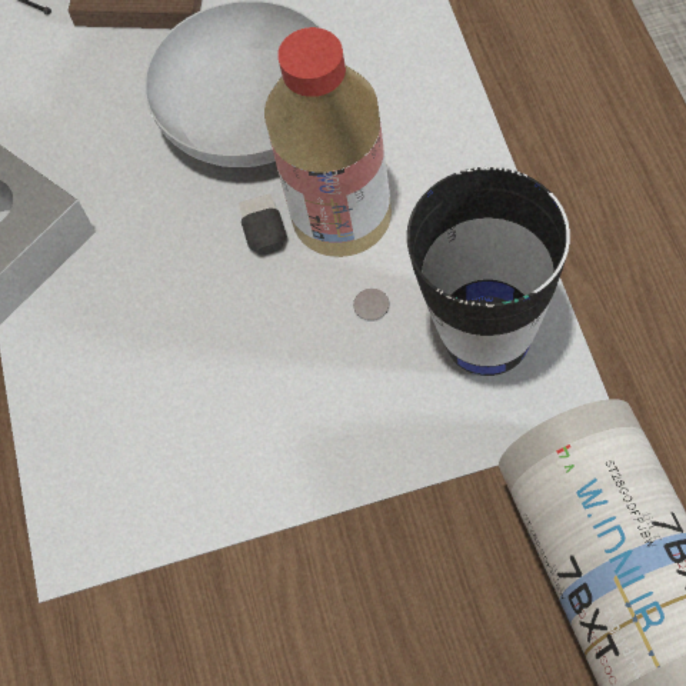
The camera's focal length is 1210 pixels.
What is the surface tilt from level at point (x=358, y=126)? Around 61°
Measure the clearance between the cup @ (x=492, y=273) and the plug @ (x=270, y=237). Around 9.9 cm
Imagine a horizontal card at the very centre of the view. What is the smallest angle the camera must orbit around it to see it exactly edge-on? Around 63°
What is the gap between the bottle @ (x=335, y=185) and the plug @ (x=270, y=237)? Around 0.5 cm
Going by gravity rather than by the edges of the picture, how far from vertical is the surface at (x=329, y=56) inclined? Around 90°
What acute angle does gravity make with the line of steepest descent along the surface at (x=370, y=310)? Around 89°
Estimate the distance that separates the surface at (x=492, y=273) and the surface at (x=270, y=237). Around 12.4 cm
